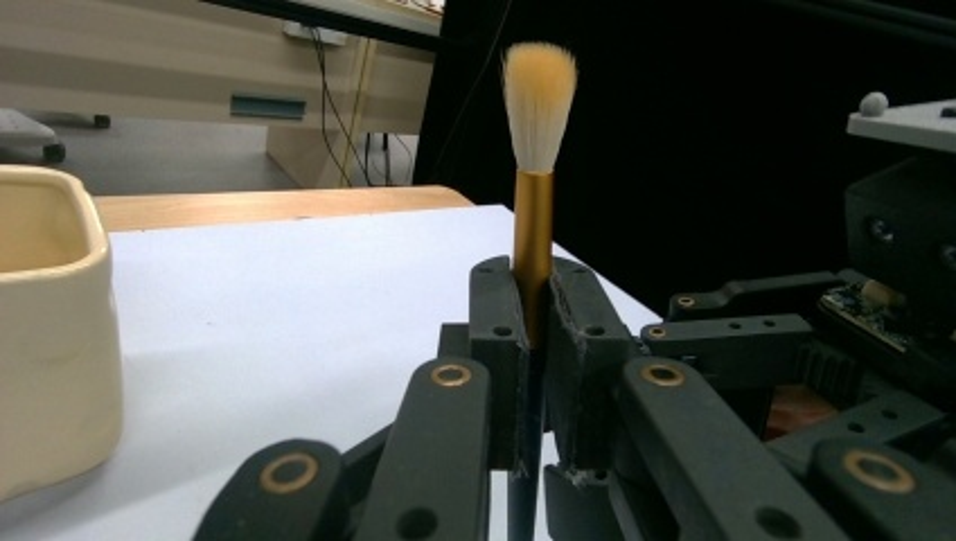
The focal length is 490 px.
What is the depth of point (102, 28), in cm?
108.4
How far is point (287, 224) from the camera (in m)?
0.44
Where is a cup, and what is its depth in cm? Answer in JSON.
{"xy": [62, 361], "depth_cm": 17.2}
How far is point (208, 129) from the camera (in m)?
2.06
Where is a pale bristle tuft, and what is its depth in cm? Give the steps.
Location: (540, 61)
Edge pixels: (508, 108), (569, 108)
Size in the image = 569 - 508 = 61 px
Real size ≈ 1.1 cm
Depth = focal length × real size / size in the image = 490 × 1.1 / 61 = 8.8 cm
